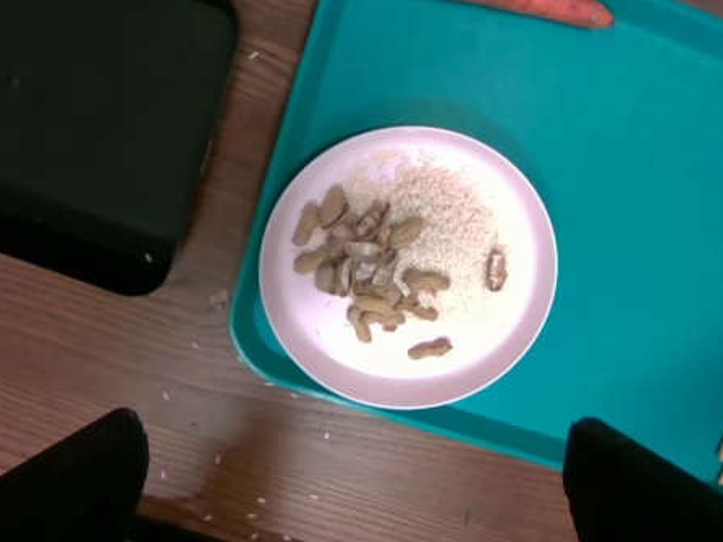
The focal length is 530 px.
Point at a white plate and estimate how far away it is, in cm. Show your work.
Pixel: (367, 371)
Opposite edges: (304, 371), (510, 165)
Size in the image = √((510 - 304)² + (371 - 165)²) = 291 px
Physical size ≈ 18.7 cm
Distance from the camera = focal length × physical size / size in the image = 530 × 18.7 / 291 = 34.1 cm
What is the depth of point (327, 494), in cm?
40.1
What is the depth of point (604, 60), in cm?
31.3
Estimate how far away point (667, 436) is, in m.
0.382
